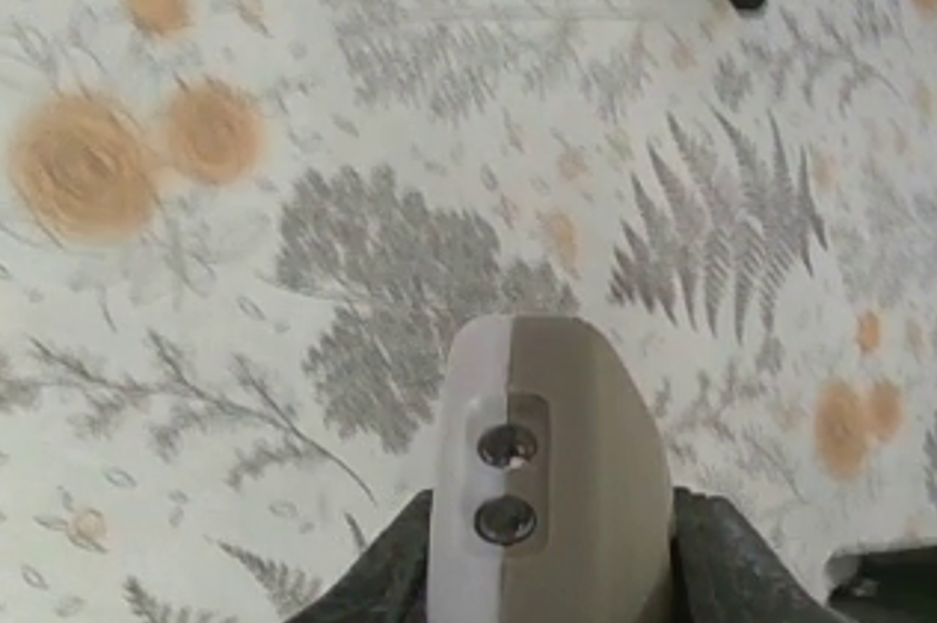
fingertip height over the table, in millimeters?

Approximately 219 millimetres.

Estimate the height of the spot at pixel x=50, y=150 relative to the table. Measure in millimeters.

Approximately 0 millimetres.

